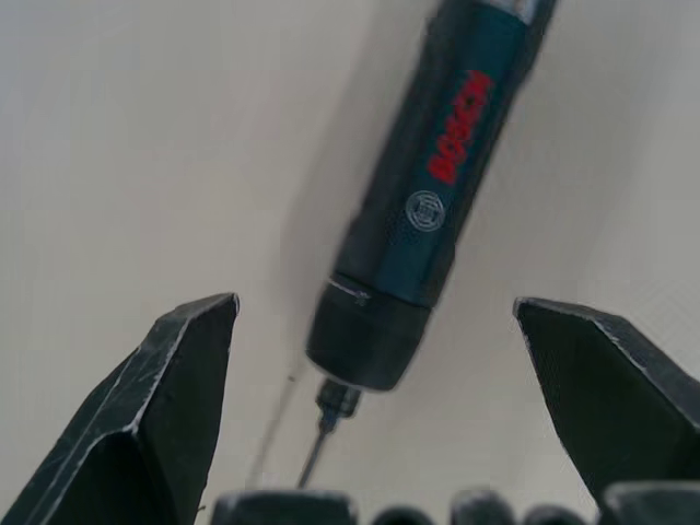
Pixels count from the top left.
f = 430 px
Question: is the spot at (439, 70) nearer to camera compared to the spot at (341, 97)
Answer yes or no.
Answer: Yes.

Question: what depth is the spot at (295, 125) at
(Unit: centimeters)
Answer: 15.5

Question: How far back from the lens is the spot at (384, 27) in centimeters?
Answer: 15.1

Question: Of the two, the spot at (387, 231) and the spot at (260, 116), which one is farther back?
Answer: spot at (260, 116)

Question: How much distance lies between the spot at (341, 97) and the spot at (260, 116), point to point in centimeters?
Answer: 3.0

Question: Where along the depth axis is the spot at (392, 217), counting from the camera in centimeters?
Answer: 12.2

